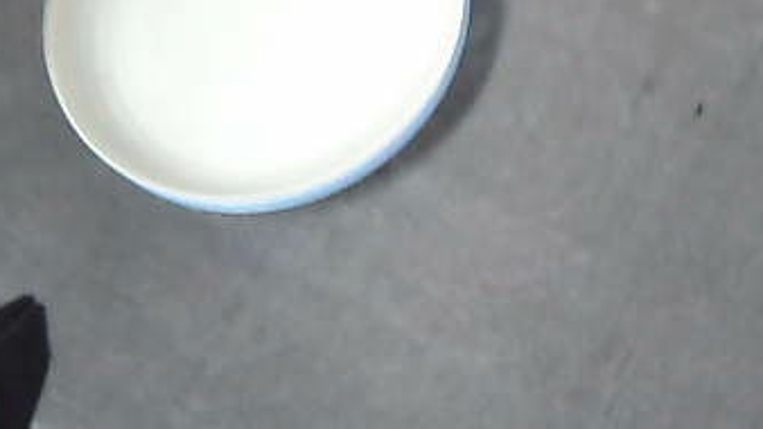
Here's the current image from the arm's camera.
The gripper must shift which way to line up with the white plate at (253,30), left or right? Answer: The answer is left.
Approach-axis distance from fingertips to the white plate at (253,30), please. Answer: About 14.5 inches along the axis.
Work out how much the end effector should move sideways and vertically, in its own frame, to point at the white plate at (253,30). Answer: Move the gripper 3.2 inches left and 3.3 inches down.
